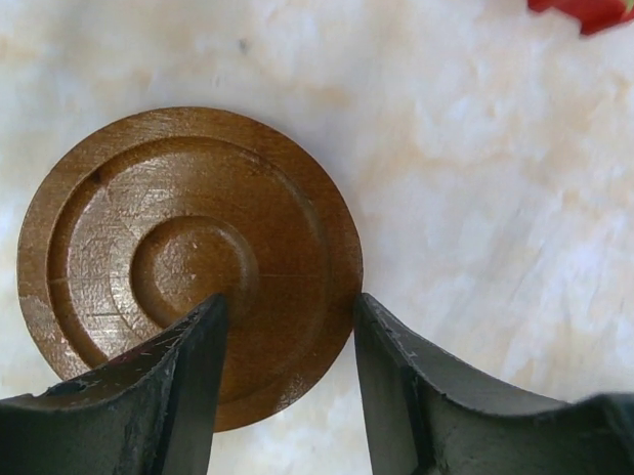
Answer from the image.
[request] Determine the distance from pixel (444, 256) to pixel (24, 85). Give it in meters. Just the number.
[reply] 0.152
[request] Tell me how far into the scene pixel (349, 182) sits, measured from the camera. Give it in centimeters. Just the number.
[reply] 15.5
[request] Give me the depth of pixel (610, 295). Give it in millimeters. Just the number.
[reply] 177
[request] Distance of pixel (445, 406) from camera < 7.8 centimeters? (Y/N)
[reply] Y
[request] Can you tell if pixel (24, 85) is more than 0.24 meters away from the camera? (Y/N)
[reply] N
